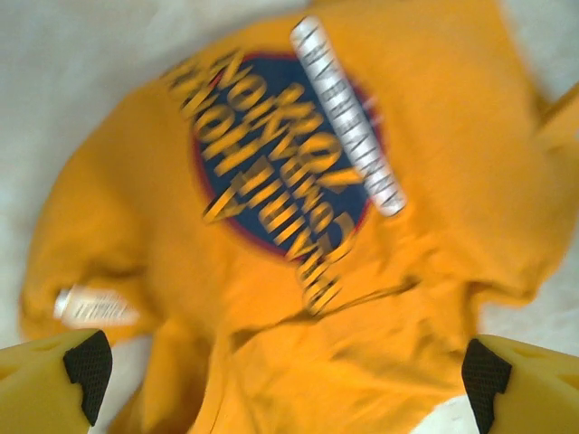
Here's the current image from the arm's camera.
How far would I have to move to get from the orange cloth at 298,344 to the spot at pixel 333,306 in a straight line?
[A] 1.5 inches
[B] 2.8 inches
[C] 5.3 inches
[A] 1.5 inches

Give the depth of the spot at pixel 333,306 relative to the camera.
[A] 16.8 inches
[B] 10.3 inches
[B] 10.3 inches

closest to cam between the orange cloth at 298,344 and the spot at pixel 504,377?
[A] the orange cloth at 298,344
[B] the spot at pixel 504,377
[B] the spot at pixel 504,377

